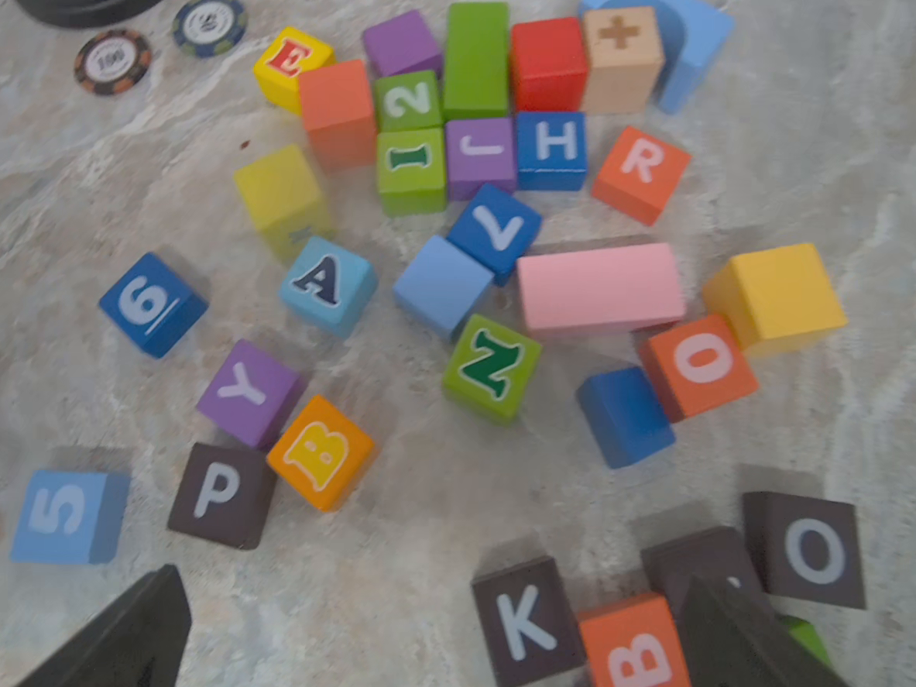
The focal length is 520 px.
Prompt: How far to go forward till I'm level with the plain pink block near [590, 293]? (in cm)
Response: 12.3

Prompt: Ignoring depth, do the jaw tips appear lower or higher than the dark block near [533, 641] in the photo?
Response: higher

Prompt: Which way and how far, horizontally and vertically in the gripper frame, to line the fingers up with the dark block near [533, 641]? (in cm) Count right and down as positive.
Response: (3.3, 7.9)

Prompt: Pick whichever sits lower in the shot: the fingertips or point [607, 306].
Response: the fingertips

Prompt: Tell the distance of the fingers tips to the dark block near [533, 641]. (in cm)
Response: 9.5

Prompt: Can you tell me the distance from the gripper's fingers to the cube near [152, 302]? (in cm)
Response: 17.8

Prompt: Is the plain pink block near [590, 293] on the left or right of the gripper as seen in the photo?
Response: right

